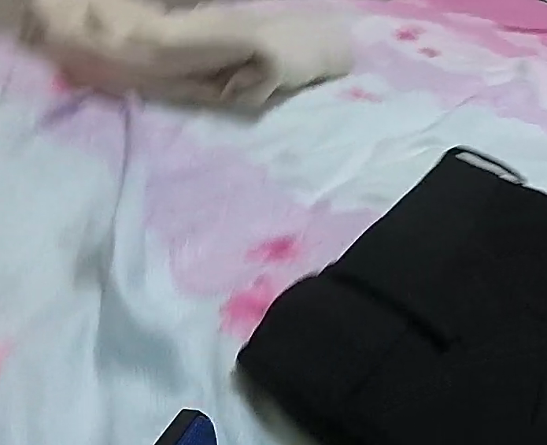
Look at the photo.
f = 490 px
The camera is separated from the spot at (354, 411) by fourteen centimetres.
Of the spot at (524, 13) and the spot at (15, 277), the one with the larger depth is the spot at (524, 13).
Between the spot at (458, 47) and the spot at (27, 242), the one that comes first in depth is the spot at (27, 242).
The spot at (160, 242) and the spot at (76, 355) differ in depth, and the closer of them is the spot at (76, 355).
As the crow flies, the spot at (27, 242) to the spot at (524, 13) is one hundred fifty-three centimetres.
